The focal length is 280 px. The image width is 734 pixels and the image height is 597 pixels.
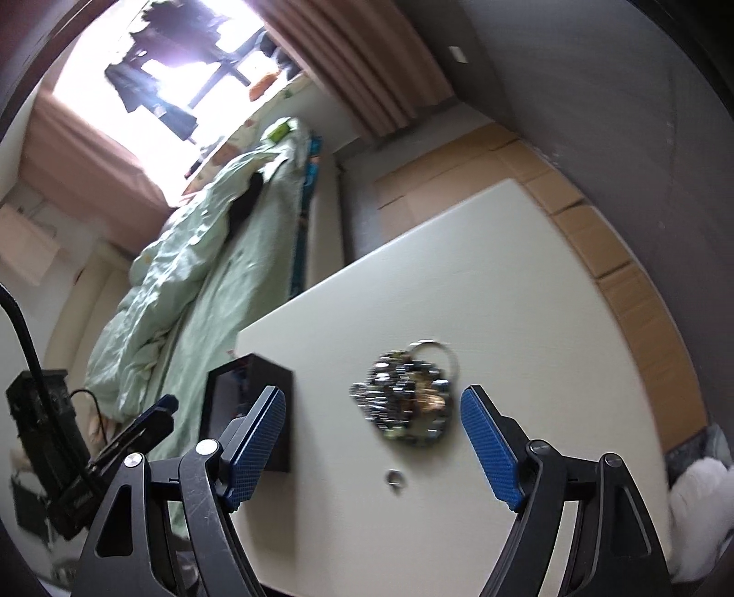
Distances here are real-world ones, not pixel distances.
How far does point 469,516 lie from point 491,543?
0.026 meters

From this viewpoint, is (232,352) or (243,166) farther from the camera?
(243,166)

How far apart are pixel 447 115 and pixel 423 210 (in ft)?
2.587

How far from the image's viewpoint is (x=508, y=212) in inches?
8.97

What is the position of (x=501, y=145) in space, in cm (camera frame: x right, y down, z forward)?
(52.0, -68.4, 89.4)

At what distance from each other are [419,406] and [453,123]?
1465 mm

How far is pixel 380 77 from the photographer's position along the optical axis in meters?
1.057

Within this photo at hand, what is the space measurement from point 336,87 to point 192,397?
4.845 feet

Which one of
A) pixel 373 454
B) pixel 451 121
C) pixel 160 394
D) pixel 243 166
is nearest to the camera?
pixel 373 454

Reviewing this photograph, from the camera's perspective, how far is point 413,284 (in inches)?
10.24

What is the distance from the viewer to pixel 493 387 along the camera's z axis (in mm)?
177

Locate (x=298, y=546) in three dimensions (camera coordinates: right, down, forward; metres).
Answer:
(-0.068, 0.214, 0.193)

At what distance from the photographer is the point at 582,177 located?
56.0 centimetres

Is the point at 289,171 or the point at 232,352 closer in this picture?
the point at 232,352

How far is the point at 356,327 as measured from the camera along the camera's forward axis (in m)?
0.280

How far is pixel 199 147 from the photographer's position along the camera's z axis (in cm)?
163.5

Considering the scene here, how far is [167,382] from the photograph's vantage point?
0.563 meters
